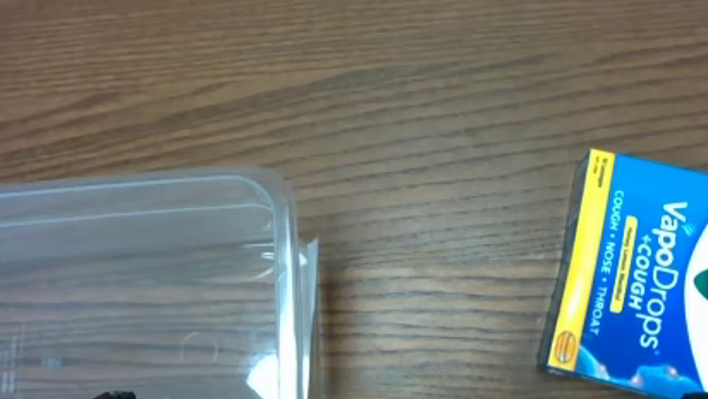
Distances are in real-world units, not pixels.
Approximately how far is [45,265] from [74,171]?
0.058m

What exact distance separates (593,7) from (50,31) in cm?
34.4

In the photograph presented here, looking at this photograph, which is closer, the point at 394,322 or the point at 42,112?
the point at 394,322

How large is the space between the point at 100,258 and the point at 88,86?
0.112 m

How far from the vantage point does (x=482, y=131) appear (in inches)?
12.52

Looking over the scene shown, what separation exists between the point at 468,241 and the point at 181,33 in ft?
0.731

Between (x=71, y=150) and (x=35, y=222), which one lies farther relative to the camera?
(x=71, y=150)

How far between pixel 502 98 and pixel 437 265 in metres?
0.105

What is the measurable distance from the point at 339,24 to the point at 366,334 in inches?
7.42

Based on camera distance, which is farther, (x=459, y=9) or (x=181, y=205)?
(x=459, y=9)

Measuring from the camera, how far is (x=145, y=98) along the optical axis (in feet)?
1.167

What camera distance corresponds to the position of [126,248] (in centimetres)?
32.3

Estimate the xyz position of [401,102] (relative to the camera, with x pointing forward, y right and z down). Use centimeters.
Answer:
(33.0, 2.9, -5.7)

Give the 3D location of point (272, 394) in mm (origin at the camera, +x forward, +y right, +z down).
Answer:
(295, -43, 103)

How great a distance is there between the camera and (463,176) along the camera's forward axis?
0.312 m

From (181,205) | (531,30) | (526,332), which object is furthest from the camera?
(531,30)

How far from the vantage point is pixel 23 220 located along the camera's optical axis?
0.857 ft

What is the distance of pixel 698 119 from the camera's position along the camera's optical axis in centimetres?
30.1

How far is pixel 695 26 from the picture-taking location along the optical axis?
31.6 centimetres

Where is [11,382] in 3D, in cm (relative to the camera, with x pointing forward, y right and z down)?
(31.8, -18.8, 10.1)

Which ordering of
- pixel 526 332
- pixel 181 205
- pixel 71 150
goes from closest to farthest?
pixel 181 205 < pixel 526 332 < pixel 71 150

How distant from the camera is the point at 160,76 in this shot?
35.8 cm

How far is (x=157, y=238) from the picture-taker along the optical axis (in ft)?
0.992
